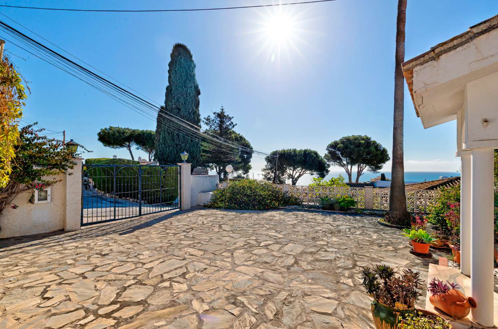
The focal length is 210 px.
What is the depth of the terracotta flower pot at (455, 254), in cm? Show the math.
Opposite edges: (454, 245), (458, 264)
Physical size ≈ 33.9 cm
Size in the image = √((458 − 454)² + (264 − 245)²) = 19 px
Distance = focal length × physical size / size in the image = 210 × 33.9 / 19 = 374.7 cm
